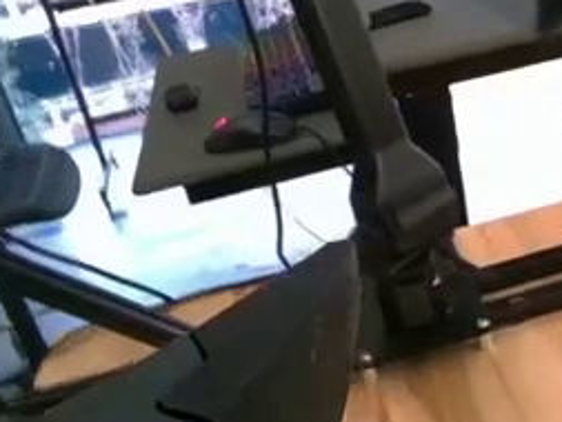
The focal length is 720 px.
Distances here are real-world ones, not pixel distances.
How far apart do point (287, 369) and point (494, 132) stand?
3053 millimetres

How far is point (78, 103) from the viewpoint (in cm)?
362.0

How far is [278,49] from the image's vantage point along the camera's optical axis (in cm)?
122.4

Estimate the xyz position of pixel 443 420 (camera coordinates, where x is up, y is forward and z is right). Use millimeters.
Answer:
(-167, 574, 129)

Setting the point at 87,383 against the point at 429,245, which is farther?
the point at 87,383

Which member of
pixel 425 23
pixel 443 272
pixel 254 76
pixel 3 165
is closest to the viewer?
pixel 443 272

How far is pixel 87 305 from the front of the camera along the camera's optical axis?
0.61 m

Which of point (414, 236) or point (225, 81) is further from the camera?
point (225, 81)

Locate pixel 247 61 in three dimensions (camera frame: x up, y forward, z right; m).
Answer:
(0.263, 1.296, -0.055)

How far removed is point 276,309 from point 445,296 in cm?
57.9

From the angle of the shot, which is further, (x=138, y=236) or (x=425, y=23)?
(x=138, y=236)

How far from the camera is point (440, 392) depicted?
60.0 cm

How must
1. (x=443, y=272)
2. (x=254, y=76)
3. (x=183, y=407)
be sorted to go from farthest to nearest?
(x=254, y=76), (x=443, y=272), (x=183, y=407)

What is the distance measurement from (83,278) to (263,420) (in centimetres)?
56.8

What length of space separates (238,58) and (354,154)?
30.52 inches

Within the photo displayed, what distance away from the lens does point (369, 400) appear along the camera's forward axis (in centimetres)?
61.9

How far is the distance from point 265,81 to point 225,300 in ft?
1.38

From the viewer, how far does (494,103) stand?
10.609 feet

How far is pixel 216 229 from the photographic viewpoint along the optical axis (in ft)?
9.14

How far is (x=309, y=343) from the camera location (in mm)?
85

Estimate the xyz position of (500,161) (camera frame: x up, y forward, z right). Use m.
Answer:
(0.192, 2.741, 0.859)

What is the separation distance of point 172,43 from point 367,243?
2.95m

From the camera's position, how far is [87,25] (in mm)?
3403
